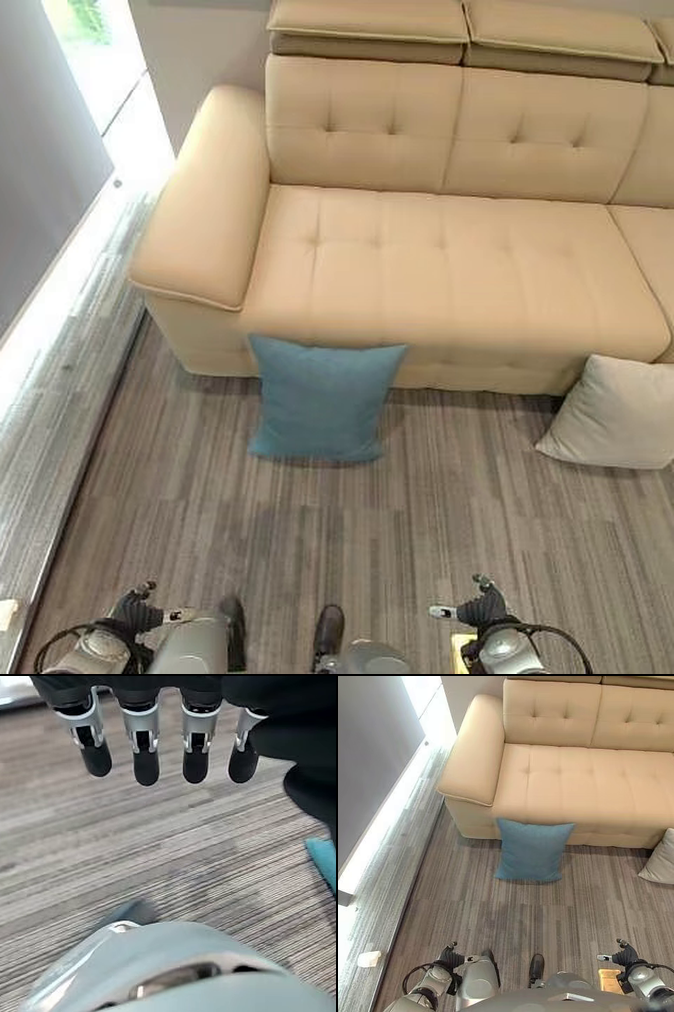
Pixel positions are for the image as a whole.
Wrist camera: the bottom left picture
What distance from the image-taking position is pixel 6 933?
21.54 inches

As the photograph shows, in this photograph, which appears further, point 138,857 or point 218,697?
point 138,857

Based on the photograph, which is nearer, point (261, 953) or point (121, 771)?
point (261, 953)

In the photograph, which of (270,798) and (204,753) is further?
(270,798)

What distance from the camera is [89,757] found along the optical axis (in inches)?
6.31

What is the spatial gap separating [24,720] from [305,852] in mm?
642

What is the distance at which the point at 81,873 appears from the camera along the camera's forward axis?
0.597m

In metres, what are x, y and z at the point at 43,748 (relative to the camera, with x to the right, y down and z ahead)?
(-0.250, -0.192, 0.682)

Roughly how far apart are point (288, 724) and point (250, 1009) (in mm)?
98

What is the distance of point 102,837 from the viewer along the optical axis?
2.056ft

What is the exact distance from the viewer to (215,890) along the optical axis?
618 mm

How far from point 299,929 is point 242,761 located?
531 mm

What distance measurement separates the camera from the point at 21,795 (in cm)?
63.9

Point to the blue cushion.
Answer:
(333, 871)

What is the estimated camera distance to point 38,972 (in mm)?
533

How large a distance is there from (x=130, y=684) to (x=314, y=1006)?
126 mm

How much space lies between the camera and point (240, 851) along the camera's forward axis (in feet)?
2.147

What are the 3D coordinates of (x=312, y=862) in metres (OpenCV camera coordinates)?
(0.297, 0.038, 0.665)
